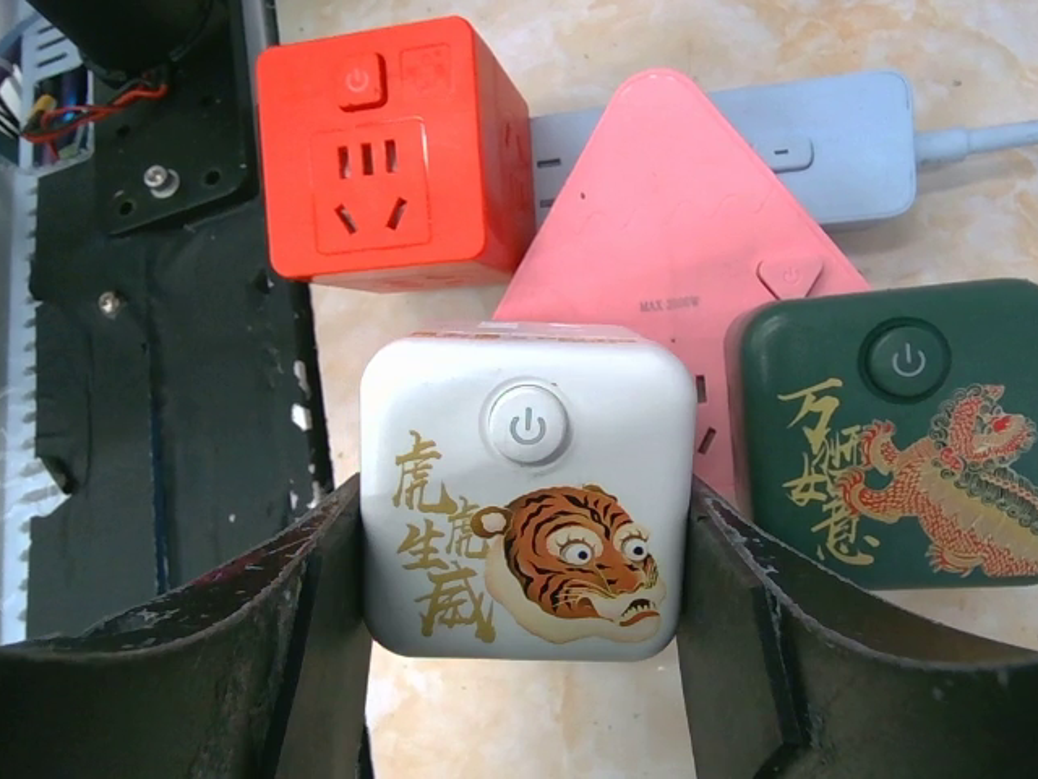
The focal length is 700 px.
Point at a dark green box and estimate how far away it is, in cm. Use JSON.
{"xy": [900, 385], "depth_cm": 12.4}
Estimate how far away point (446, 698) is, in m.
0.218
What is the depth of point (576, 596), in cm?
11.9
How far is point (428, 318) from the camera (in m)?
0.256
